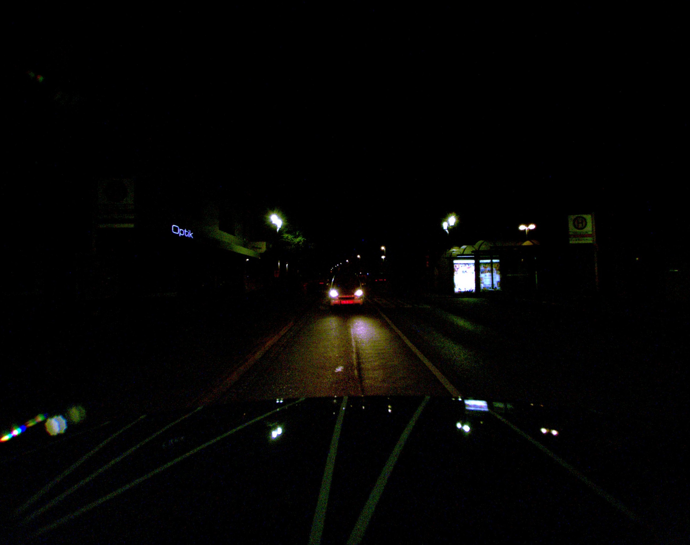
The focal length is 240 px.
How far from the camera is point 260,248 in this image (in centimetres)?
1858

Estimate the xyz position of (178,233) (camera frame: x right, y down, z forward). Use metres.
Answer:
(-6.57, -1.62, 9.49)

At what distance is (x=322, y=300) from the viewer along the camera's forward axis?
1507 centimetres

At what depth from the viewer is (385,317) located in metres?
8.87

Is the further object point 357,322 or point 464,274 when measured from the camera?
point 464,274

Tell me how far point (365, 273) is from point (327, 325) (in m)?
55.4

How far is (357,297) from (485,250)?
6.17 meters

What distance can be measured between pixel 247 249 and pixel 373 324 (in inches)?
555

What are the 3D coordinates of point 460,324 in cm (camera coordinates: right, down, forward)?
(372, 160, 785)

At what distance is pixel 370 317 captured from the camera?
9.06 meters

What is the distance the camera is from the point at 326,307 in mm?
11965

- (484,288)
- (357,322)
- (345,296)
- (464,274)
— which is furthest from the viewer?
(484,288)

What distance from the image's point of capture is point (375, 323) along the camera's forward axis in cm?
791

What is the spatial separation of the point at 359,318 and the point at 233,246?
9176mm

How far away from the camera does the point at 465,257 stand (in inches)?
484

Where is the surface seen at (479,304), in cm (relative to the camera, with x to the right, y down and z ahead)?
(635, 138, 1153)

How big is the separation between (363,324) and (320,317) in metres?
2.11

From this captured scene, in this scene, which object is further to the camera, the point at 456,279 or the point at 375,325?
the point at 456,279

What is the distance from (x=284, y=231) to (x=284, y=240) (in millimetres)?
658

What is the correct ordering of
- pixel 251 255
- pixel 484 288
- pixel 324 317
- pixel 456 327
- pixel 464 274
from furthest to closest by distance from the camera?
pixel 484 288 > pixel 251 255 > pixel 464 274 > pixel 324 317 > pixel 456 327

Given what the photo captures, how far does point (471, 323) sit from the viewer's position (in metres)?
8.13

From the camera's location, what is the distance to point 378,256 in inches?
2764

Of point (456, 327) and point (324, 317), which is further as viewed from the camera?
point (324, 317)
